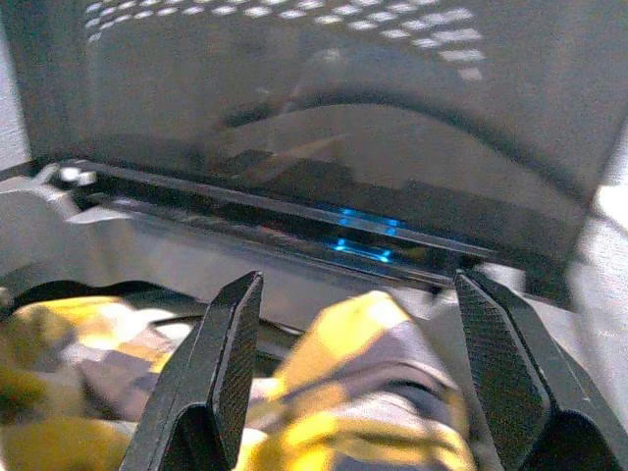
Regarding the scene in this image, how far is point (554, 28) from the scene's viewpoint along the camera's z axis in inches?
7.88

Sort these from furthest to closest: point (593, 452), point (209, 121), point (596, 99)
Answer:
point (209, 121)
point (596, 99)
point (593, 452)

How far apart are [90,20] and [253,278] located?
0.286 meters

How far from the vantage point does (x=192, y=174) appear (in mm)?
323

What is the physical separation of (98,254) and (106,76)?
147mm

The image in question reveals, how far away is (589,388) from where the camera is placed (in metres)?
0.069

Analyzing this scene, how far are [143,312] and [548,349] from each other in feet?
1.187

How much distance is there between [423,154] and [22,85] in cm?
32.5

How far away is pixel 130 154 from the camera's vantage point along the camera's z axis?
1.089 ft

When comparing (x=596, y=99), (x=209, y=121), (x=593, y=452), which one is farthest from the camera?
(x=209, y=121)

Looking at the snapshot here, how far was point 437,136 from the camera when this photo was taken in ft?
0.797

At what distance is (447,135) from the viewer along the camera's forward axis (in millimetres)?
240

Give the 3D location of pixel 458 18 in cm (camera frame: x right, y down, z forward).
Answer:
(7.8, -11.4, 21.4)

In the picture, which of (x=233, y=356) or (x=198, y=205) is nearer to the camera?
(x=233, y=356)

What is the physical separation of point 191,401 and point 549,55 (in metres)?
0.231

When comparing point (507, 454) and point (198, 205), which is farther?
point (198, 205)

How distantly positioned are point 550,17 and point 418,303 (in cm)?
16.8

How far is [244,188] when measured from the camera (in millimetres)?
309

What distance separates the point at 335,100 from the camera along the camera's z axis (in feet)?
0.849

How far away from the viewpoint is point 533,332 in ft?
0.261

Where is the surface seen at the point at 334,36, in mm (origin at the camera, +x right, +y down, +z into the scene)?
(12, -117, 242)

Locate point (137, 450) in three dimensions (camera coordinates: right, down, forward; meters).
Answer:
(-0.028, 0.035, 0.063)

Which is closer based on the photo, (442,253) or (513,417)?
(513,417)
